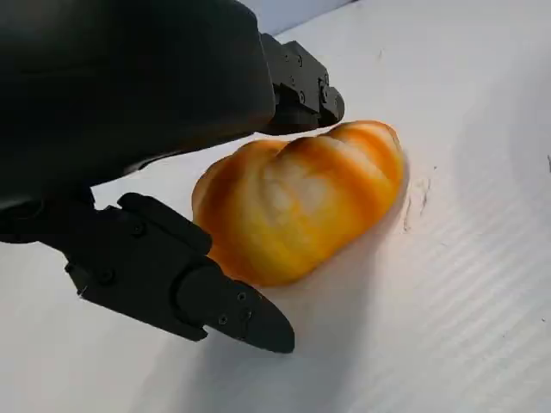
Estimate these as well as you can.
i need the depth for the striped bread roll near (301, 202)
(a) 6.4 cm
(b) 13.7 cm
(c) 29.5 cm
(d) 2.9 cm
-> (b)
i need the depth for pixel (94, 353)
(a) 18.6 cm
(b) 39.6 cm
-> (a)
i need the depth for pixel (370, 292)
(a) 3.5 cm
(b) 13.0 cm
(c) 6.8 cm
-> (b)
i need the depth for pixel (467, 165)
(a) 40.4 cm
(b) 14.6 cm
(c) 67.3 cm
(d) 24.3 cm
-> (b)
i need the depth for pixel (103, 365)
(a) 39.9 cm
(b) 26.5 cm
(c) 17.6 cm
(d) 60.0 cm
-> (c)
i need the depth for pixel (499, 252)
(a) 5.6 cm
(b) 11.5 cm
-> (b)
